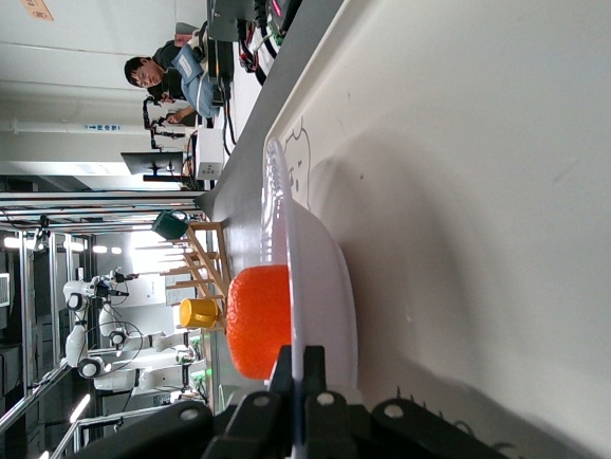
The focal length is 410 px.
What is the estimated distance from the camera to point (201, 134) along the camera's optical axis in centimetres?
111.5

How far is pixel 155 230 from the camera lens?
1094 millimetres

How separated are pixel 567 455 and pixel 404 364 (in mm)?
77

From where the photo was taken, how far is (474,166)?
12.6cm

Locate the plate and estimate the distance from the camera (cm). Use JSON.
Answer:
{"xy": [322, 282], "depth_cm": 17.3}

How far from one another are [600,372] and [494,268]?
0.126 ft

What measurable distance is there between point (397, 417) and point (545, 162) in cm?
7.6

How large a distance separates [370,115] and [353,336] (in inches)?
4.12

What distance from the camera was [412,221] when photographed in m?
0.16

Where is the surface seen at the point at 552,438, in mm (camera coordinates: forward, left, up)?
(99, -62, -53)

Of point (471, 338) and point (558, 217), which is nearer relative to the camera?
point (558, 217)

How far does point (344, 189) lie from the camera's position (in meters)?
0.23

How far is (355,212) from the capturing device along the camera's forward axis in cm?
21.6

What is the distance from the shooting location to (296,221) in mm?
173

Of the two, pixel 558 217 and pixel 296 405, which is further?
pixel 296 405

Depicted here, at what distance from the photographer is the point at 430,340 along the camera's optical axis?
0.15m

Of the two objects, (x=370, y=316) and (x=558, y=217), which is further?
(x=370, y=316)

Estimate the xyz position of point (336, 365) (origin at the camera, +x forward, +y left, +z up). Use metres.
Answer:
(0.160, -0.012, -0.054)

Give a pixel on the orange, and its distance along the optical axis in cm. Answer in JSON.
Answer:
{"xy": [260, 322], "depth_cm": 20.1}
